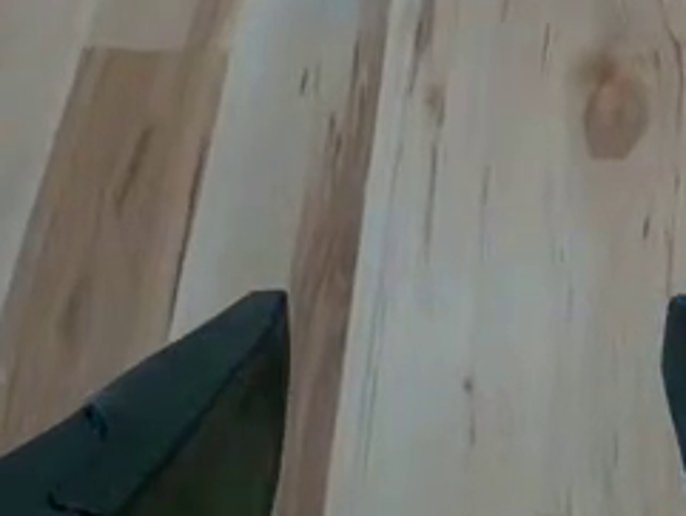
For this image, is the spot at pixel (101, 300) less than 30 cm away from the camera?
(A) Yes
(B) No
A
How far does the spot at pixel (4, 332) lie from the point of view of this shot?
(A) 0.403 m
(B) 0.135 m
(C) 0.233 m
C
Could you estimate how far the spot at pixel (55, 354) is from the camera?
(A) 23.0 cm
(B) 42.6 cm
A
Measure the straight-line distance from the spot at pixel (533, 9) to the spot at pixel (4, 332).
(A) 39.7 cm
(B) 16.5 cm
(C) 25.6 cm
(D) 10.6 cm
B
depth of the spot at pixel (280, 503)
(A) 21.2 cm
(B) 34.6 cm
A
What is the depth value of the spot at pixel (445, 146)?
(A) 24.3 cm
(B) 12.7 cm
A
